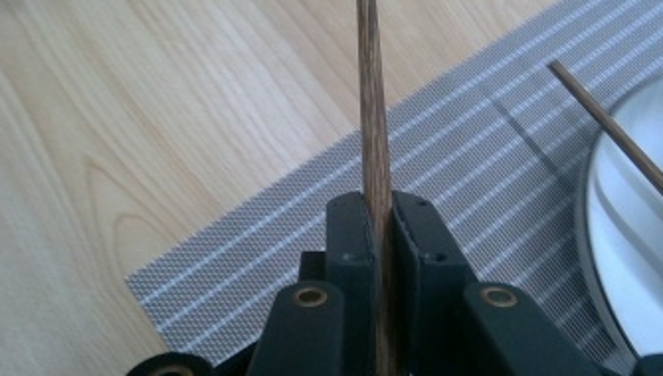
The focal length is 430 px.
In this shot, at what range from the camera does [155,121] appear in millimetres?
200

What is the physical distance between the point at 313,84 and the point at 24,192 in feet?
0.45

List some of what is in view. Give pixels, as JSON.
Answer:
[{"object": "chopstick", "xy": [375, 133]}]

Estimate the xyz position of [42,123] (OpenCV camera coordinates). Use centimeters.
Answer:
(-12.9, -2.9, 19.4)

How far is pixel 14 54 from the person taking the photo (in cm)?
20.4

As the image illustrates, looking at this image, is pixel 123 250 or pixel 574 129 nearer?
pixel 123 250

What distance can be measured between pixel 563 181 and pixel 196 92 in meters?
0.18

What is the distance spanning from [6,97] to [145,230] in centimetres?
9.1

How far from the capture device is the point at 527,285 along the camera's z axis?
19.3 centimetres

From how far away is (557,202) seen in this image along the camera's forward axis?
0.21 m

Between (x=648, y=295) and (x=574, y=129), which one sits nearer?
(x=648, y=295)

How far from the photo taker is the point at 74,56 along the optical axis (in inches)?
8.16

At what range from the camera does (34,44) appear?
20.7cm

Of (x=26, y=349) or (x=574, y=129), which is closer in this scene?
(x=26, y=349)

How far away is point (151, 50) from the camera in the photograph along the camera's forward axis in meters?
0.21

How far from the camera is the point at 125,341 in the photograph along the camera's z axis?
0.17 m

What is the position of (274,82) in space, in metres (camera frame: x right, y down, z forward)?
(-0.028, -0.052, 0.214)

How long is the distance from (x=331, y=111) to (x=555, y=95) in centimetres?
12.2
